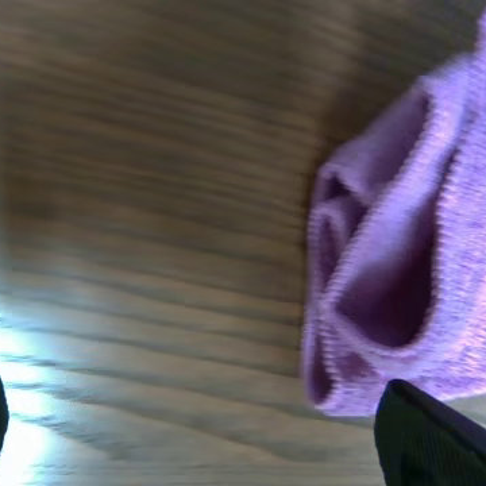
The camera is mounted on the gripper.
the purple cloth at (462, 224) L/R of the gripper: Right.
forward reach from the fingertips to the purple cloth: 5 centimeters.
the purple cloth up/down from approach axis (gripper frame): Up: 2 centimeters.
